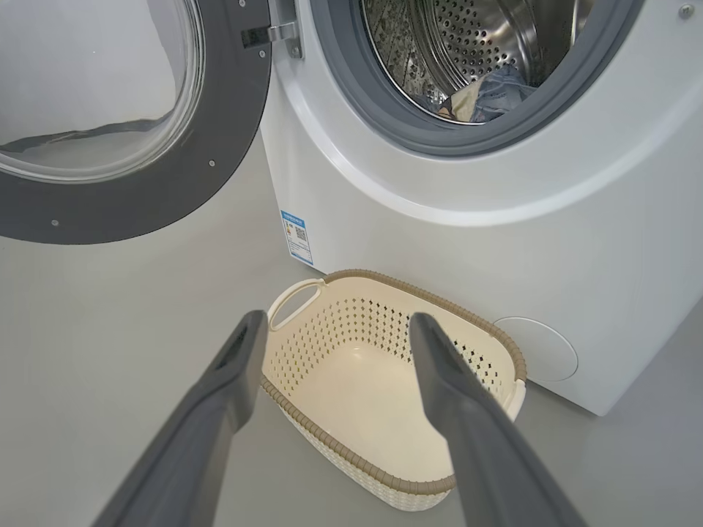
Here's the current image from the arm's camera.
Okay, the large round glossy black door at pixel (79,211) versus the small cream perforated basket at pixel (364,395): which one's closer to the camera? the large round glossy black door
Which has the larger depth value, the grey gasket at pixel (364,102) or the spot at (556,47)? the spot at (556,47)
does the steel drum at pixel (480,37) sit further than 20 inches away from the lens yes
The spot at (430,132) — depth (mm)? 433 millimeters
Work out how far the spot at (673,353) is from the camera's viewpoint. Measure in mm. 550 millimeters
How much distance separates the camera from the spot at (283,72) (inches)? 20.1 inches
